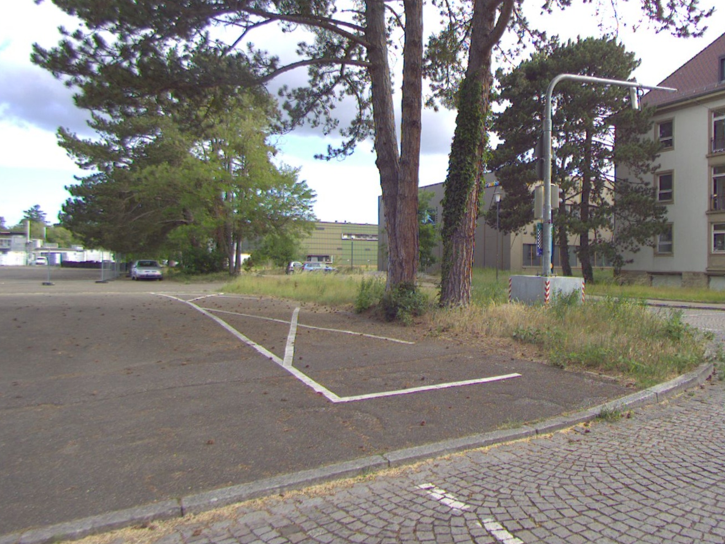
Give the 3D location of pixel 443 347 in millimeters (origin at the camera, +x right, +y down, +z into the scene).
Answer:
(1267, 1124, 8377)

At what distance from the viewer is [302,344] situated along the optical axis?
339 inches

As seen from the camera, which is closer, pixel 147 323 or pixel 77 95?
pixel 77 95

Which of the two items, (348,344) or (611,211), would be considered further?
(611,211)

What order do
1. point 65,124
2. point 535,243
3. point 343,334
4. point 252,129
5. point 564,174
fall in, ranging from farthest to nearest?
point 65,124
point 252,129
point 564,174
point 535,243
point 343,334

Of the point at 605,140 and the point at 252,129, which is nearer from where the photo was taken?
the point at 605,140

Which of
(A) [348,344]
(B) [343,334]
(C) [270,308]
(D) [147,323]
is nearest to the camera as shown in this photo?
(A) [348,344]

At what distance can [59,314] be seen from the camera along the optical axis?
11.5 metres

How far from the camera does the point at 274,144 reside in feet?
150

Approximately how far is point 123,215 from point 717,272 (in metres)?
43.1

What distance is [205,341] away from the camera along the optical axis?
888 centimetres

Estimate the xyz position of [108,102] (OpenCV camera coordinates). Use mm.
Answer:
(-4623, -2992, 10434)

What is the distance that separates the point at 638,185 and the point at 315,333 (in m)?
32.1

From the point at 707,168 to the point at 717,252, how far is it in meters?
5.22

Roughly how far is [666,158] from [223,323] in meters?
34.7

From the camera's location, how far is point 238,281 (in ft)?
86.6

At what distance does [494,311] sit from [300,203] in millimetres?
30232

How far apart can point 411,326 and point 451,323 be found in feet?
2.71

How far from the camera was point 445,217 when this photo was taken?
40.6 ft

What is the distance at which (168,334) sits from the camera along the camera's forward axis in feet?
31.3

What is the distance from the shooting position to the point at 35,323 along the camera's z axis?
10.4 meters

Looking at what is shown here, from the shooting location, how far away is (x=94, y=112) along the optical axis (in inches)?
1776

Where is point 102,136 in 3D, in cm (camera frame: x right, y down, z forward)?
(-2023, -1029, 4471)
